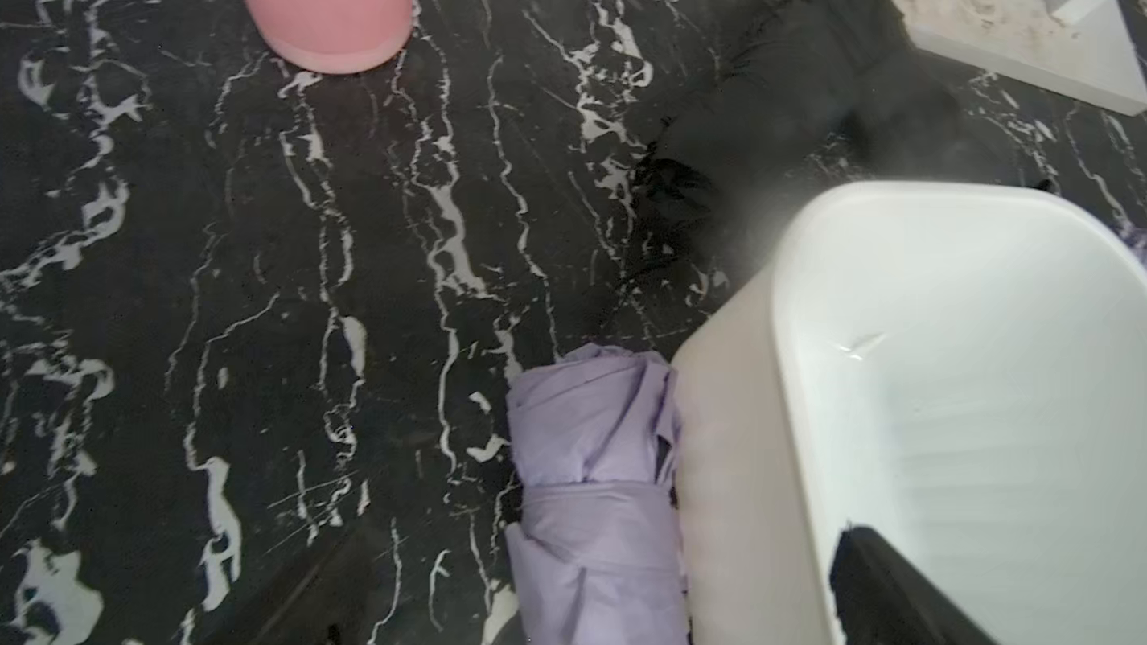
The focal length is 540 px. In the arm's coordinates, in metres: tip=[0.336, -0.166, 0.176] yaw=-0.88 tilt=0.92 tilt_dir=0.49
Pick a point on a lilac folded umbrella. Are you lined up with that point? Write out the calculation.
Lilac folded umbrella: at (602, 532)
Going straight down, the gripper lands at: (528, 532)
Error right in the picture ≈ 0.025 m
Error up in the picture ≈ 0.000 m
Picture right, in the arm's axes = (cos(yaw), sin(yaw)) = (cos(-0.88), sin(-0.88)) = (0.637, -0.771)
Picture up, in the arm's axes = (-sin(yaw), cos(yaw)) = (0.771, 0.637)
Move = error right × picture right + error up × picture up = 0.025 × (0.637, -0.771) + 0.000 × (0.771, 0.637) = (0.016, -0.019) m
New position = tip + move = (0.336, -0.166) + (0.016, -0.019) = (0.352, -0.185) m
Length of the move = √(0.016² + (-0.019)²) = 0.025 m
Lined up (within 0.02 m)? 0.025 ≥ 0.02, so no
